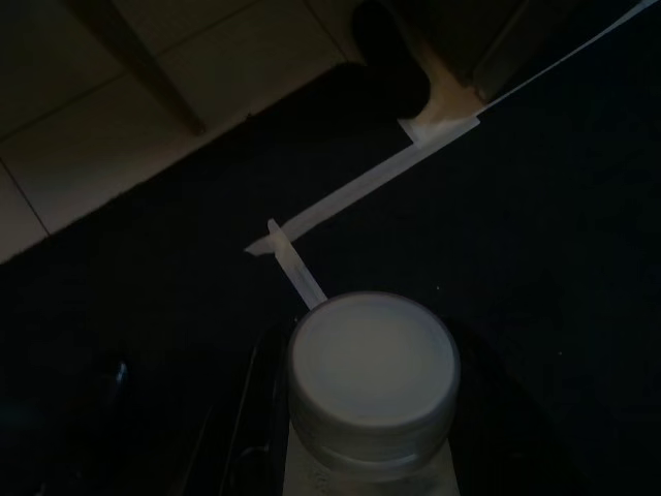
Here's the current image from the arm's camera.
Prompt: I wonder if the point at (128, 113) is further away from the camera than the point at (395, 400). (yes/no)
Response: Yes

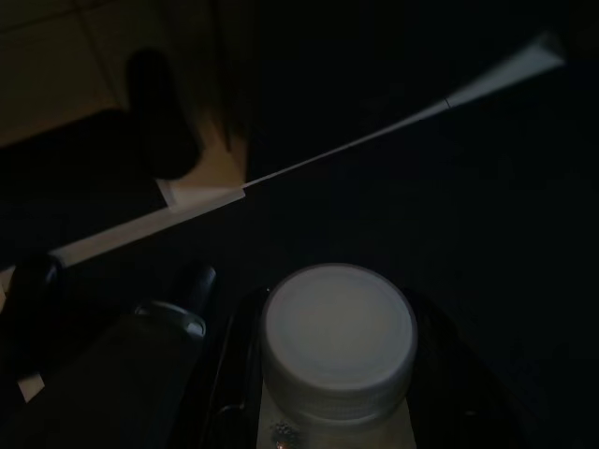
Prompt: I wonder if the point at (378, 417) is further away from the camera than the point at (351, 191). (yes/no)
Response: No

